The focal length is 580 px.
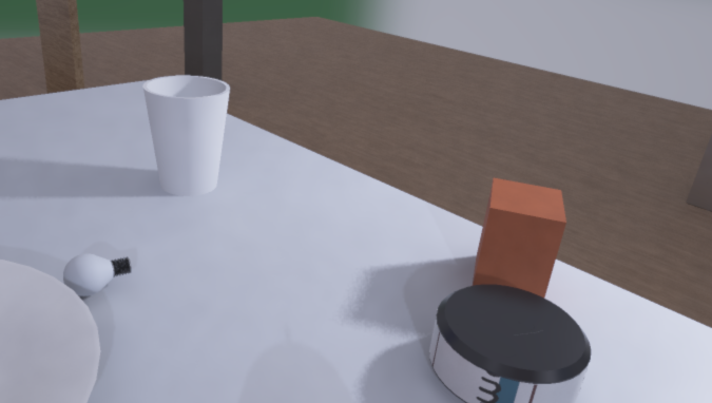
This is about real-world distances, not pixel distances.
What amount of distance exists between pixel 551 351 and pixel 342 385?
0.372ft

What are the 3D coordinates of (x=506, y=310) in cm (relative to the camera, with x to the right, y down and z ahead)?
(8.8, 6.4, 34.8)

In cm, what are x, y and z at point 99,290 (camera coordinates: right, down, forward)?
(-16.5, 5.8, 36.9)

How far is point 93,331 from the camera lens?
0.31 meters

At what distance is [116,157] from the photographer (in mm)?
574

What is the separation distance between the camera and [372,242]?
1.559ft

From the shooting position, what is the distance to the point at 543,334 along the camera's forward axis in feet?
1.08

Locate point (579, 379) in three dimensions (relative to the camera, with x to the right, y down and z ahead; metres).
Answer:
(0.117, 0.093, 0.315)

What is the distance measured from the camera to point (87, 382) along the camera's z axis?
0.28m

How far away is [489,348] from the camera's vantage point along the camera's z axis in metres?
0.32

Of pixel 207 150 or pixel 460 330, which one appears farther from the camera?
pixel 207 150

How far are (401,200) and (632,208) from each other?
86.92 inches

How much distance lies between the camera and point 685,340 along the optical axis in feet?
1.32

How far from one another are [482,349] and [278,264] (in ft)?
0.57

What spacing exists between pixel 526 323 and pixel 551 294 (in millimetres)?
105

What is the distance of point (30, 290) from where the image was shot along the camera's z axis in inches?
13.44

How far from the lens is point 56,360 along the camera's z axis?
0.977ft

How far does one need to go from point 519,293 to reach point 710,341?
0.475 ft
